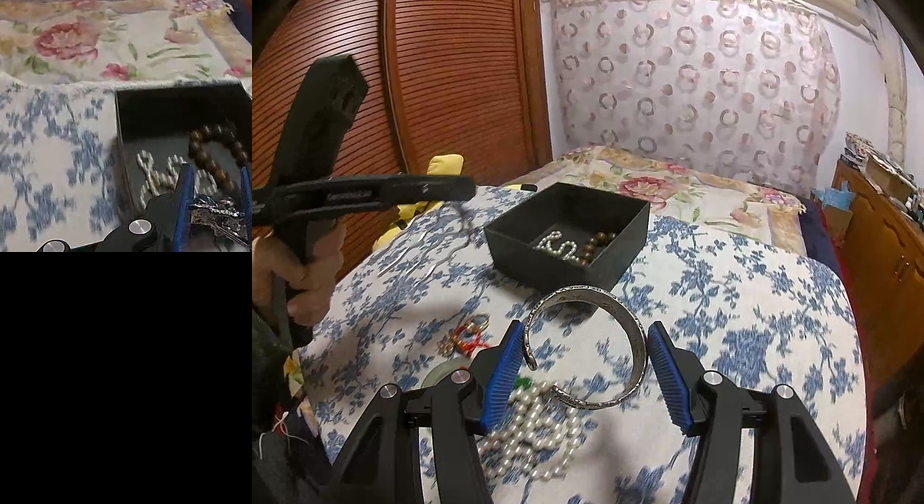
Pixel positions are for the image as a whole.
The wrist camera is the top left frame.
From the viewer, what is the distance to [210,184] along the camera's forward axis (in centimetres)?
24.8

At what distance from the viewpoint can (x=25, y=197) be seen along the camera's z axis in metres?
0.251

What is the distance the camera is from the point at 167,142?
0.954 feet

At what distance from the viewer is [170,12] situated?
119.9 centimetres

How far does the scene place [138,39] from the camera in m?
1.032

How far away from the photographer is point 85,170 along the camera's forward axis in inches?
10.74

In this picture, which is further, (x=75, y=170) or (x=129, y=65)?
(x=129, y=65)

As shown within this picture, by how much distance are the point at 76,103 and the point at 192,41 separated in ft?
2.588

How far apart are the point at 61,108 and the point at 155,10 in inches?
40.64

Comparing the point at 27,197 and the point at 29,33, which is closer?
the point at 27,197

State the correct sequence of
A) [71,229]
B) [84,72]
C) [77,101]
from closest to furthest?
[71,229] < [77,101] < [84,72]

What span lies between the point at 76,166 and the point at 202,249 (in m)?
0.139

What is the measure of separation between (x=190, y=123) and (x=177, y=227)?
0.215 m

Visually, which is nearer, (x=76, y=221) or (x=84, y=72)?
(x=76, y=221)

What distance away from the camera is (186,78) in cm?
83.8

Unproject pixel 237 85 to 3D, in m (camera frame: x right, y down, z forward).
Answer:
(0.112, -0.041, 0.271)

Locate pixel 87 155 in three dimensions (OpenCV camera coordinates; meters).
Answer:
(-0.040, 0.030, 0.286)

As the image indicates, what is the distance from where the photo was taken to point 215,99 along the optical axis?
279mm

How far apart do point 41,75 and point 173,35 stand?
20.62 inches

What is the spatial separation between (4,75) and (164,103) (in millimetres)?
665

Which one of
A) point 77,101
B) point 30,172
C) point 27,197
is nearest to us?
point 27,197

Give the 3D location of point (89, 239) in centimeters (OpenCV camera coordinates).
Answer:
(-3.5, 9.2, 22.2)

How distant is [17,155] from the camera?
286 mm
